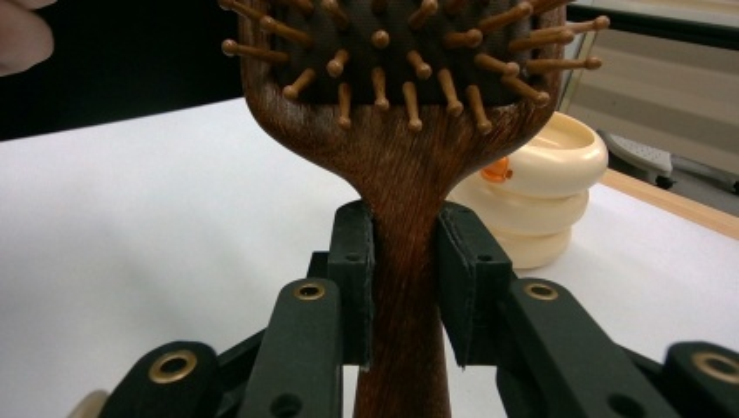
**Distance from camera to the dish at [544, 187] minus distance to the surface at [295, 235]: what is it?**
-6.5 cm

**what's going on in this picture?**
a dark two-fingered gripper is holding a wooden paddle hairbrush by its handle over a white table, with a cream-coloured ringed container behind it.

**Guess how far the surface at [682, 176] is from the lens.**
169.1 cm

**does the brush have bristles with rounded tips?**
yes, its bristles end in little rounded tips.

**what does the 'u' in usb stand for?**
universal

